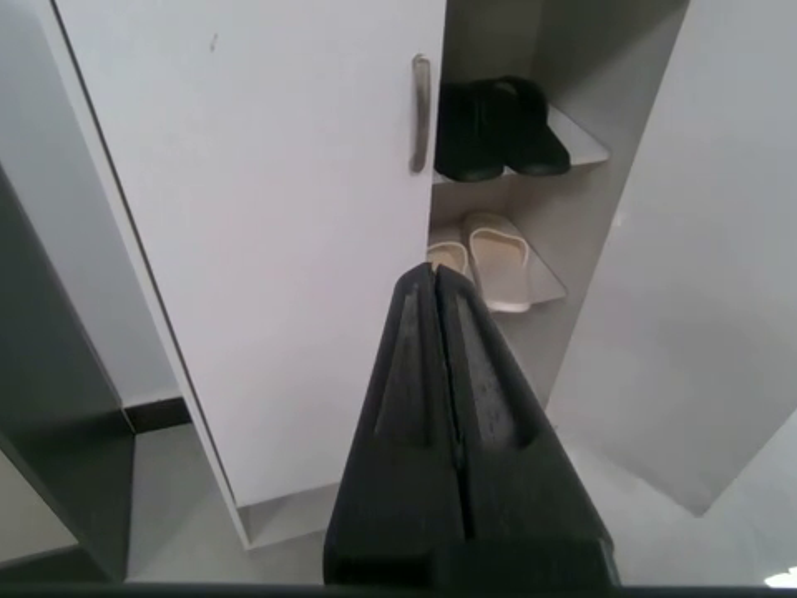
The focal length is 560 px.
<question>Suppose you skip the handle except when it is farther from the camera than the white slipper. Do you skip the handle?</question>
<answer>Yes</answer>
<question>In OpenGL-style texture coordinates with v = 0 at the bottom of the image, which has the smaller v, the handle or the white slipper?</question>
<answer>The white slipper</answer>
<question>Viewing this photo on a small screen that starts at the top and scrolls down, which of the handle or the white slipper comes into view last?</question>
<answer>The white slipper</answer>
